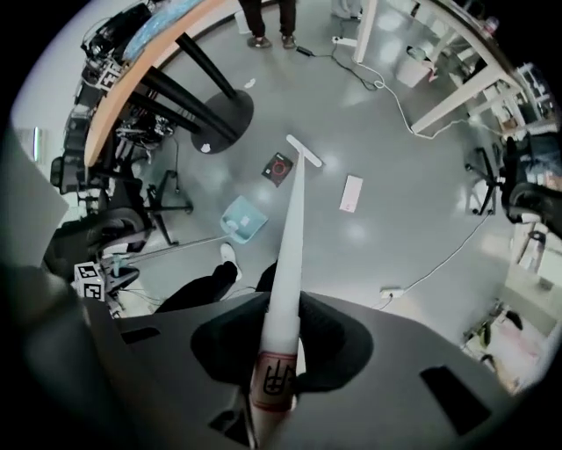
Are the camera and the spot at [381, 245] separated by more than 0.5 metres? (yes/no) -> yes
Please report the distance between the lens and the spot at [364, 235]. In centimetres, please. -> 75.3 centimetres
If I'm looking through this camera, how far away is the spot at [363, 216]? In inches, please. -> 29.1 inches
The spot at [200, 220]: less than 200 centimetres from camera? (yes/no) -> yes
